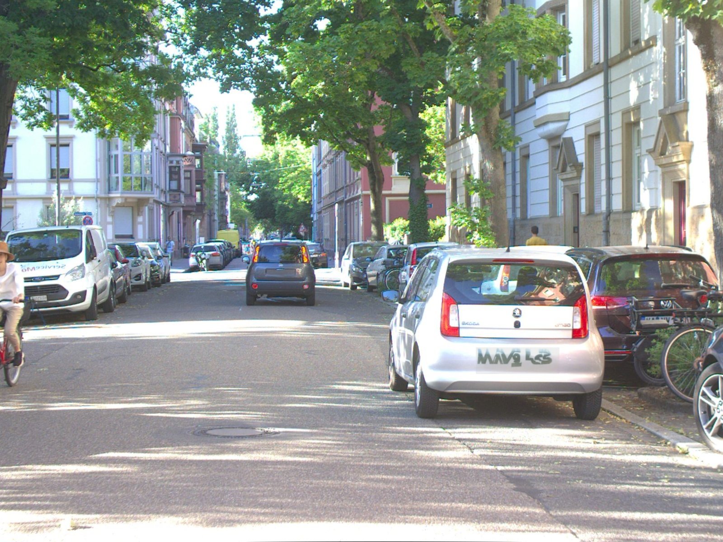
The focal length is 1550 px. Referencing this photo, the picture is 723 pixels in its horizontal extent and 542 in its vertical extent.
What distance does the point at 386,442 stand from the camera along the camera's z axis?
1188cm

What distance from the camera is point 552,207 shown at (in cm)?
3985

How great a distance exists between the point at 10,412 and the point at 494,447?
4.87 m

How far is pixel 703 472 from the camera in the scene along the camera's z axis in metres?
10.8

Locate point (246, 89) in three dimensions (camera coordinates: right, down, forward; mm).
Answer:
(-4276, -6732, 57648)

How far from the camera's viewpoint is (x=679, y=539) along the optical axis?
8188 mm

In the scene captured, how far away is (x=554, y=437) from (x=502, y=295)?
1.40 m

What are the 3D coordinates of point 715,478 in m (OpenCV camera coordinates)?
(2.40, 1.39, 10.48)

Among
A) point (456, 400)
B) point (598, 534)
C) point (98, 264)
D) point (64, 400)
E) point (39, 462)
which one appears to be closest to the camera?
point (598, 534)

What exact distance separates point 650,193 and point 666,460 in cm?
1971

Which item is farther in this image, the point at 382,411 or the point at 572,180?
the point at 572,180

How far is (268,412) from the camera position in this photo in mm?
13724

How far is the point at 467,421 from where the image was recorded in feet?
43.7

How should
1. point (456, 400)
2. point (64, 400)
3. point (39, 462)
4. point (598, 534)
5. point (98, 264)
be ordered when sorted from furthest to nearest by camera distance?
point (98, 264) > point (64, 400) > point (456, 400) > point (39, 462) > point (598, 534)

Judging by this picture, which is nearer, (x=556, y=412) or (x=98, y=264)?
(x=556, y=412)

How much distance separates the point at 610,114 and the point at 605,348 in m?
20.3

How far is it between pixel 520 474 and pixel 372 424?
9.37ft

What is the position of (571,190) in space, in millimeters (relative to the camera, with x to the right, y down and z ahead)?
(5203, -1977, 38253)

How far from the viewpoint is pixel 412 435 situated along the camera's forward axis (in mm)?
12296

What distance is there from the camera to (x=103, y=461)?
10.8 metres

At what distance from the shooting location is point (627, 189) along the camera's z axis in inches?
1235

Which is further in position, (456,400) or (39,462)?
(456,400)

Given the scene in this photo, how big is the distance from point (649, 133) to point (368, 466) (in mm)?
21047
